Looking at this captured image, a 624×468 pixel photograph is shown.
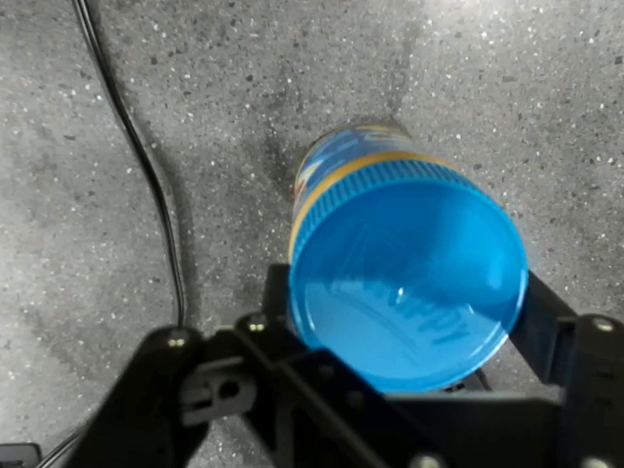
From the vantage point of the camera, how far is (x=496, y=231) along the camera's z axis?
144mm

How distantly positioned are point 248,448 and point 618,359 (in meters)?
0.27

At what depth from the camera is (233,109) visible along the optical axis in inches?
9.88

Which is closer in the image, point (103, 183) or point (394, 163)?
point (394, 163)

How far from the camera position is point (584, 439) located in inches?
2.95

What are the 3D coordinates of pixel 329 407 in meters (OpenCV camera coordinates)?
(0.003, 0.031, 0.084)

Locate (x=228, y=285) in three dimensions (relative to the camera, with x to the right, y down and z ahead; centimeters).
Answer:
(-5.0, 3.1, 28.2)

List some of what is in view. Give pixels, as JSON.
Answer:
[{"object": "cord", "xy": [146, 169]}]

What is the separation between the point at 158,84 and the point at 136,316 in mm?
137

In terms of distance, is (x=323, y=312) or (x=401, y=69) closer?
(x=323, y=312)

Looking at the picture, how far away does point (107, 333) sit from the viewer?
292 mm

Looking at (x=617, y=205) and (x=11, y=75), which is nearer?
(x=11, y=75)

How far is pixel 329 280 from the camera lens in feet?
0.49

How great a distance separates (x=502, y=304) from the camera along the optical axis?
0.15 metres

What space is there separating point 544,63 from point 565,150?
0.157 feet

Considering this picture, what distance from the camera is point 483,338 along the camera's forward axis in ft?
0.50

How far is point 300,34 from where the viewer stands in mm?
240

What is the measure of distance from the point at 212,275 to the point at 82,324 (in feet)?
0.29
